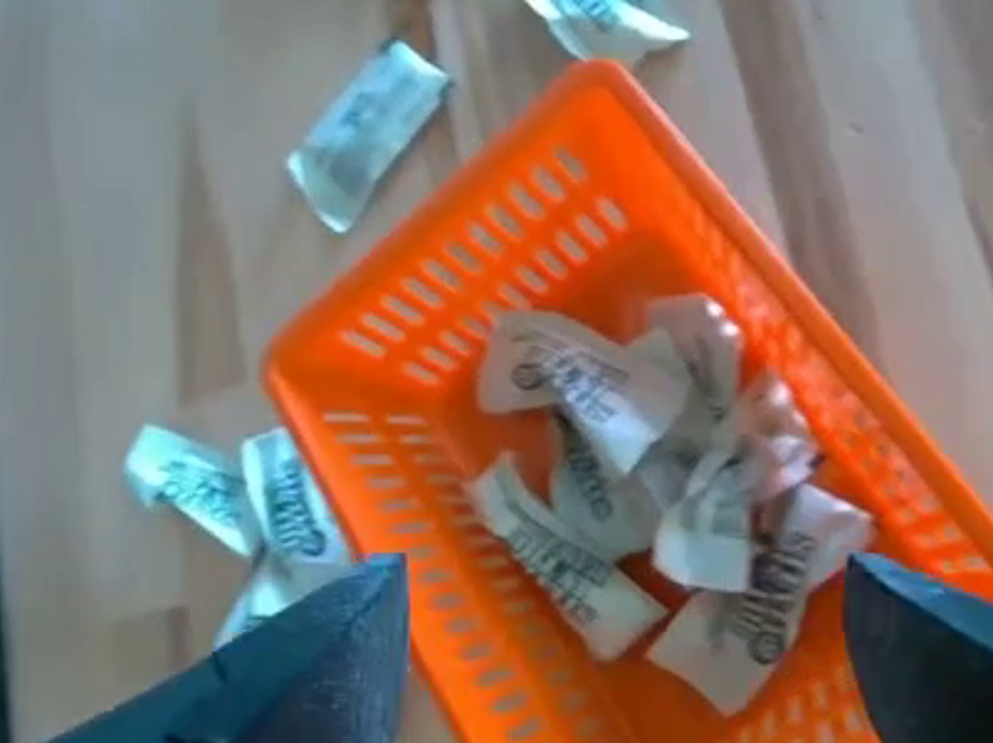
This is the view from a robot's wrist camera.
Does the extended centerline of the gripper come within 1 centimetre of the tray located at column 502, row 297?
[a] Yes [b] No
b
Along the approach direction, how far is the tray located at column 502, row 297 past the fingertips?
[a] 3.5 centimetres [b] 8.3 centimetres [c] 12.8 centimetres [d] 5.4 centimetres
c
